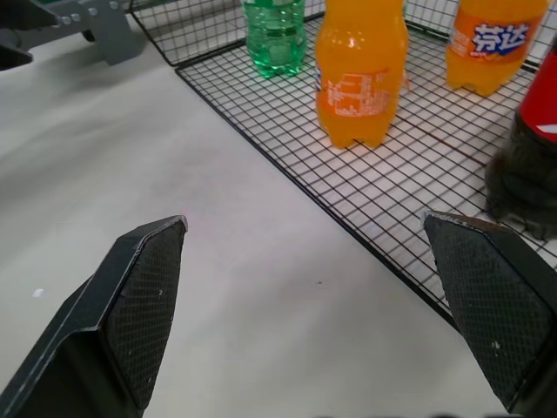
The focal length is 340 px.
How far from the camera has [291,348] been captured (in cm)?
17.0

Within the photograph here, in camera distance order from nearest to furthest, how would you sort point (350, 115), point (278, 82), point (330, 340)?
point (330, 340) → point (350, 115) → point (278, 82)

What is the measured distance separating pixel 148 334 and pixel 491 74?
0.328m

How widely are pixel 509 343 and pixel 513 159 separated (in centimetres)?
14.9

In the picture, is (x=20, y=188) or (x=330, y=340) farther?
(x=20, y=188)

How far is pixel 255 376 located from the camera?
16.3 centimetres

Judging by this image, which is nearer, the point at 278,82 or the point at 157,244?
the point at 157,244

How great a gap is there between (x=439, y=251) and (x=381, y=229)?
12.4cm

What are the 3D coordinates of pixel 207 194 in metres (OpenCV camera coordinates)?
(-0.047, -0.010, 0.248)

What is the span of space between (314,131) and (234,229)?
118 millimetres

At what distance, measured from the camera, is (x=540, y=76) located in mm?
159

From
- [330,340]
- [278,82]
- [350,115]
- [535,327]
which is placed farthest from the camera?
[278,82]

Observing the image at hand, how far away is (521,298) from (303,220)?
0.163 metres

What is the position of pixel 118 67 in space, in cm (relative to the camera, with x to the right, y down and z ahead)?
(-18.0, -16.4, 39.9)

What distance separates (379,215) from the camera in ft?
0.725

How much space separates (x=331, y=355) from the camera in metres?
0.166

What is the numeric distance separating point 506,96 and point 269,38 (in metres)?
0.219

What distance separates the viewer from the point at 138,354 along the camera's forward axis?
6.6 cm

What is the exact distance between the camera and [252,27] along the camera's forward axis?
32.4 centimetres

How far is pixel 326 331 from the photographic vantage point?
17.4 cm

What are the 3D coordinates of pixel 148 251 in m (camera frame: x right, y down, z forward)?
(-0.027, 0.009, 0.075)

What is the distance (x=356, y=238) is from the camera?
8.26 inches

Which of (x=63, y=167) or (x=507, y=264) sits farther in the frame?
(x=63, y=167)
